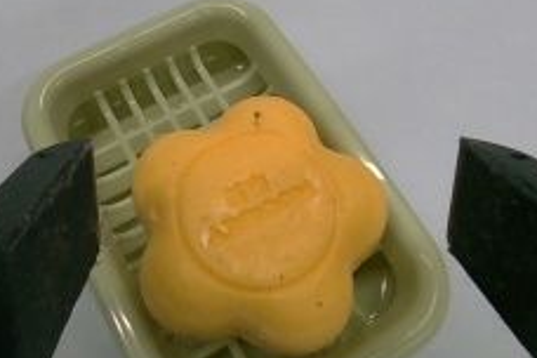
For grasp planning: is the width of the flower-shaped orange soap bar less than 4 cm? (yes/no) No.
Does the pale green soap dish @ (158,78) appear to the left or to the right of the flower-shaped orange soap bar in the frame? Left.
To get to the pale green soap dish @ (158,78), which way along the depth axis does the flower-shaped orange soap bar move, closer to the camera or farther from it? Farther.
